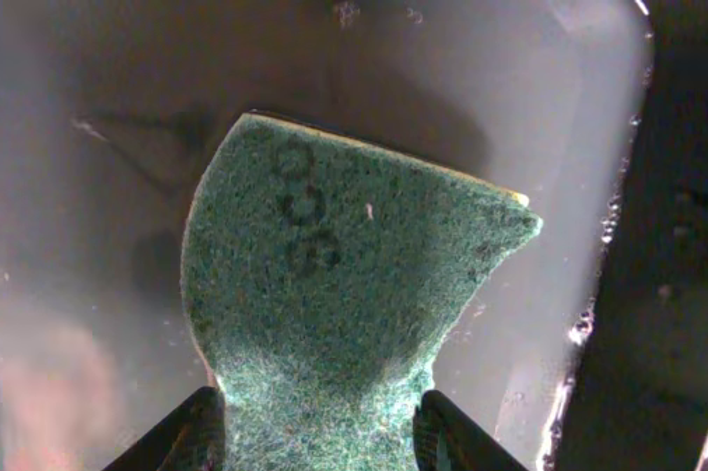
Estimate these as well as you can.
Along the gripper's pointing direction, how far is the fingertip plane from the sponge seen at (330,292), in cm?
1.5 centimeters
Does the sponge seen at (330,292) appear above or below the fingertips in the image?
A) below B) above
B
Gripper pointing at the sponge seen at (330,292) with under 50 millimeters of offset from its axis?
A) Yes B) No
A
